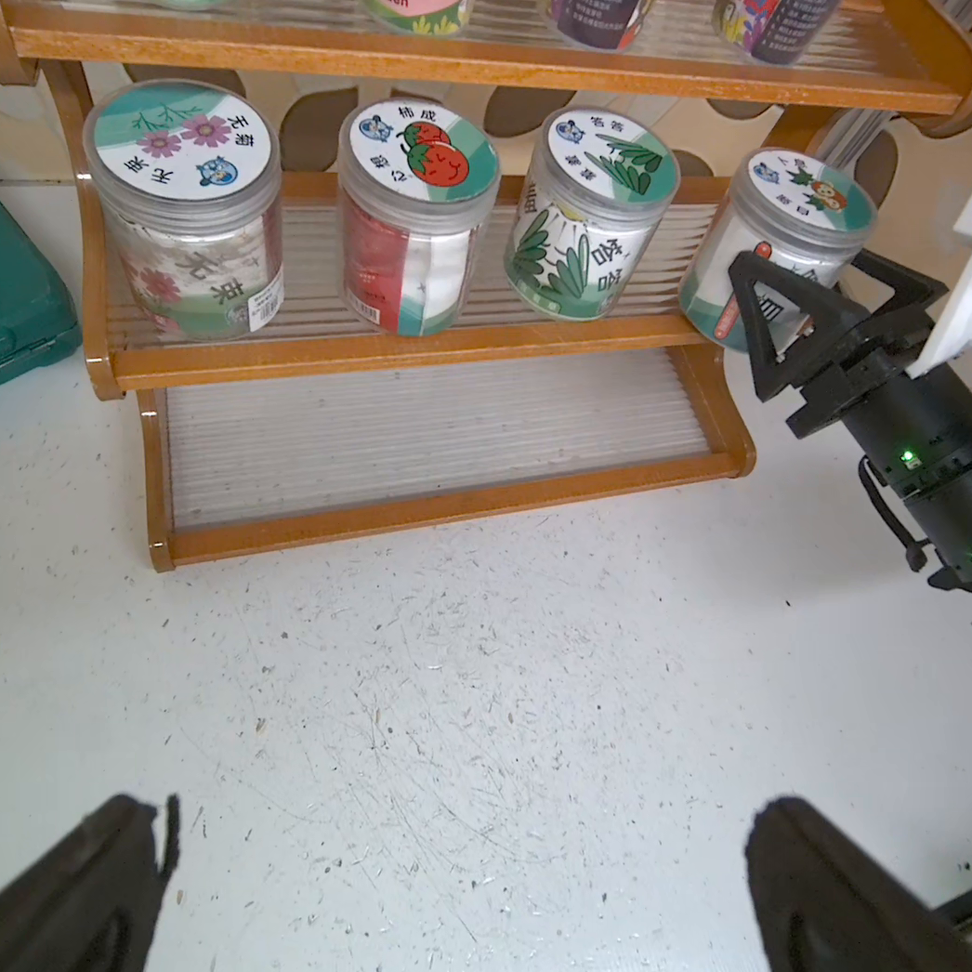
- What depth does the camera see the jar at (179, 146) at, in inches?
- 11.1in
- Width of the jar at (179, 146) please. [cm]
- 8.0cm
